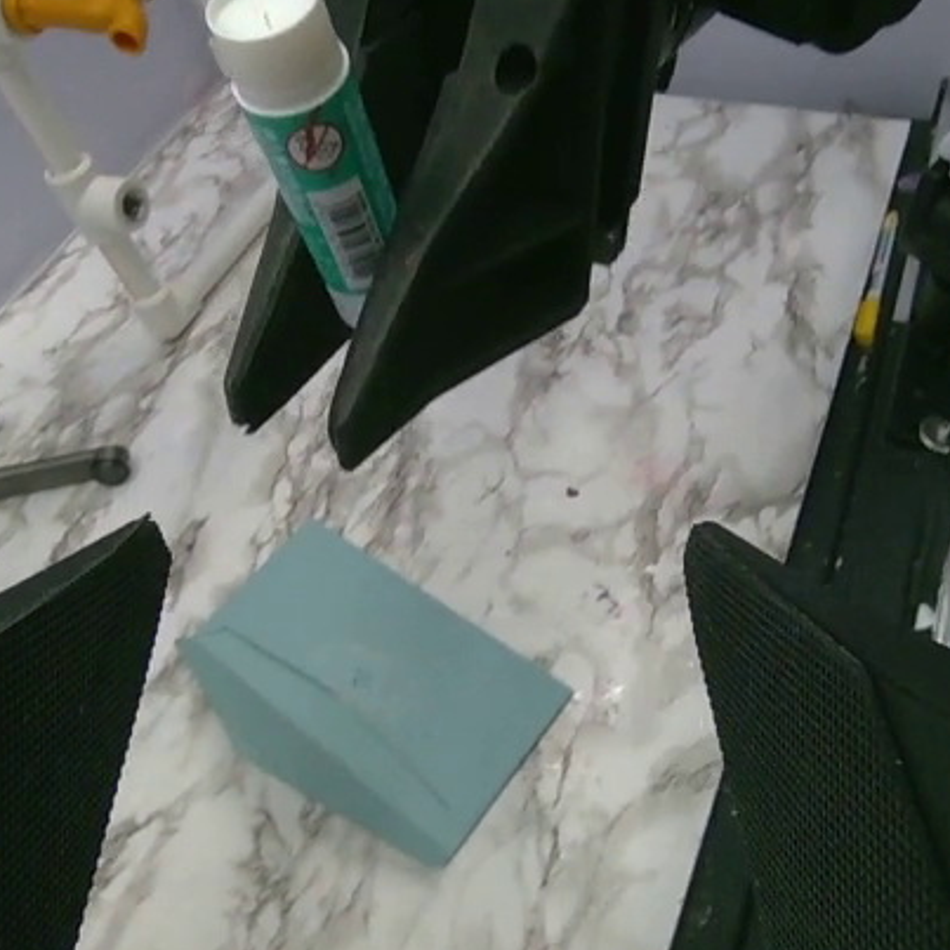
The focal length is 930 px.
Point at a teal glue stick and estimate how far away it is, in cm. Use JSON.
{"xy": [281, 55], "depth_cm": 13.8}
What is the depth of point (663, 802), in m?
0.483
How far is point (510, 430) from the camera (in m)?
0.655
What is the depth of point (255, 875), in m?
0.494
